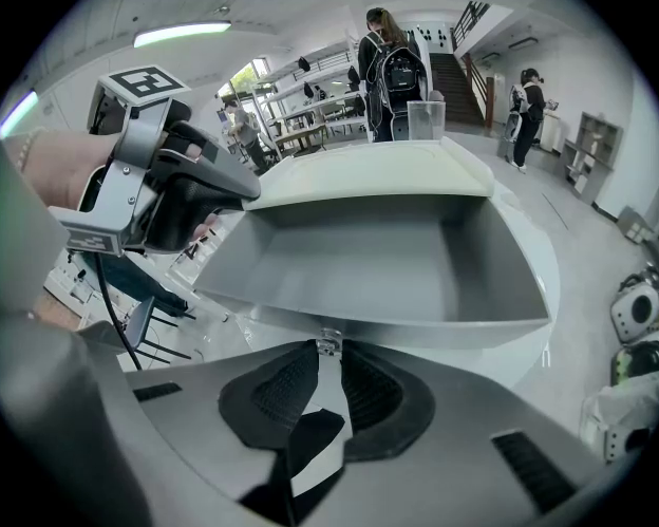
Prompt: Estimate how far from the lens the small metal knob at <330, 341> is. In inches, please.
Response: approx. 4.1 in

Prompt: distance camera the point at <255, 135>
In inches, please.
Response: approx. 84.1 in

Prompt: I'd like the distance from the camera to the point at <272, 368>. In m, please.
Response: approx. 0.066 m

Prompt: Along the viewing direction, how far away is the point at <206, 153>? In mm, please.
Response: approx. 93 mm

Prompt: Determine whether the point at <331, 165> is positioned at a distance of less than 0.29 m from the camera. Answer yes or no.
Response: yes

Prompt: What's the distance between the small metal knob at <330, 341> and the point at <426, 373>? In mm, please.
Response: approx. 63 mm

